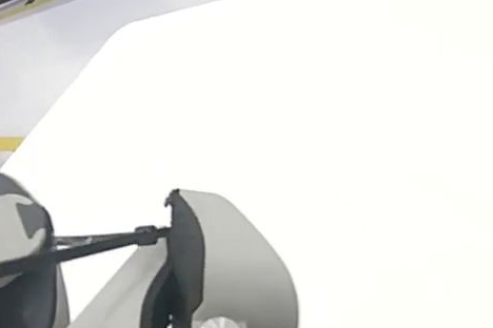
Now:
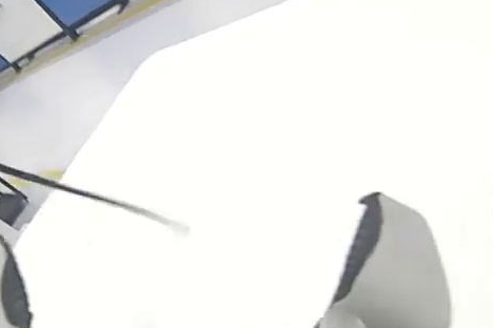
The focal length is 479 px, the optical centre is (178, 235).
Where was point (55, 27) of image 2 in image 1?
out of view
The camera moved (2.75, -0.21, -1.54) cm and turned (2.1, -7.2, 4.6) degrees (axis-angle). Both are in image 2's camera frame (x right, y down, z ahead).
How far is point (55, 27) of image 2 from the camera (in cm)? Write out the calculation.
Match in image 1: out of view, so can't triangulate
Depth by eye ≈ 371.5 cm
